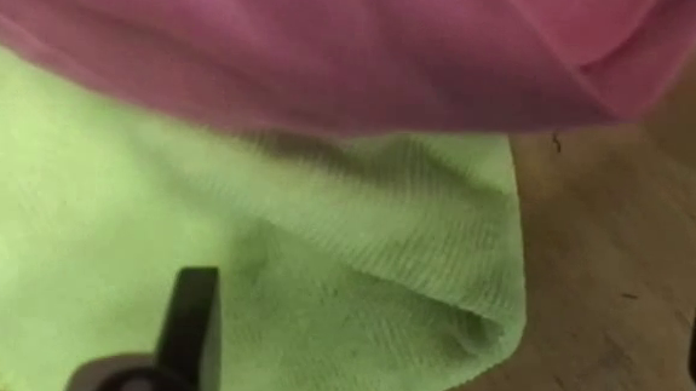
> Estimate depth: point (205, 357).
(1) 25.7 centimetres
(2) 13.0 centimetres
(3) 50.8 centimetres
(2)
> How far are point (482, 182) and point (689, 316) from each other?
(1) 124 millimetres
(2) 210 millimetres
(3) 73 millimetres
(3)
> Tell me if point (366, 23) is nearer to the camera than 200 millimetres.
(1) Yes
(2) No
(1)
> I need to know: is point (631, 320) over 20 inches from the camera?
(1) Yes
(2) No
(2)
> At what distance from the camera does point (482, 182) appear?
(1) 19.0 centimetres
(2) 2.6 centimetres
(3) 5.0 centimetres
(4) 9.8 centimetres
(1)
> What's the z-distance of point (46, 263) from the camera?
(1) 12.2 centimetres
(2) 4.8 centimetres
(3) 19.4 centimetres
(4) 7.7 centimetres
(3)
